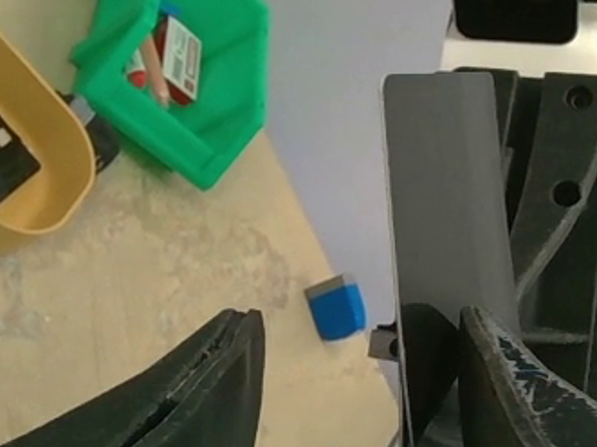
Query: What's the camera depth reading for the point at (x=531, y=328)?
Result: Roughly 20.8 centimeters.
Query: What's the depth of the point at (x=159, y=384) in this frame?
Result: Roughly 10.3 centimeters.
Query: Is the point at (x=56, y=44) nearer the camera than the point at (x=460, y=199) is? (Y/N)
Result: N.
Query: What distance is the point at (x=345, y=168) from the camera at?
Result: Roughly 74.6 centimeters.
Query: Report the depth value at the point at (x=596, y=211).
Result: Roughly 21.4 centimeters.
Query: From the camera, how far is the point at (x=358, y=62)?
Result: Roughly 71.5 centimeters.
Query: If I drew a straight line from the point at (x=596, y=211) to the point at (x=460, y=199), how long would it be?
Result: Roughly 9.2 centimeters.
